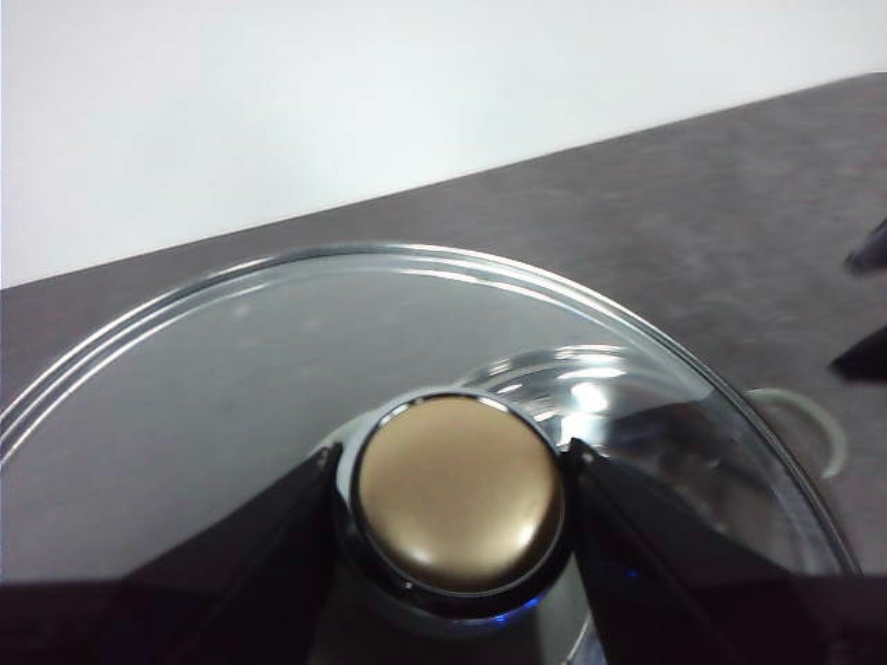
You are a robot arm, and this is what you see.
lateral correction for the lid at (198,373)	Left.
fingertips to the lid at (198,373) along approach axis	99 millimetres.
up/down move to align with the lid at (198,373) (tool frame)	Down: 24 millimetres.
